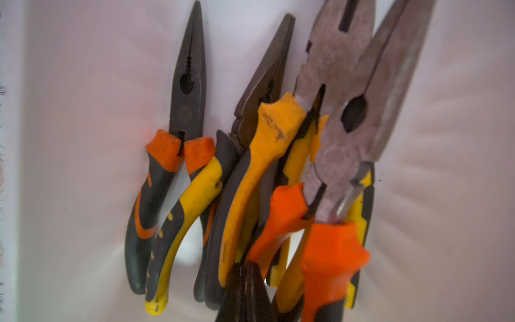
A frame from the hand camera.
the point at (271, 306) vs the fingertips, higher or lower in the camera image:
Lower.
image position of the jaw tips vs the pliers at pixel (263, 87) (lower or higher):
Lower.
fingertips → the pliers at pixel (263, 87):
9cm.
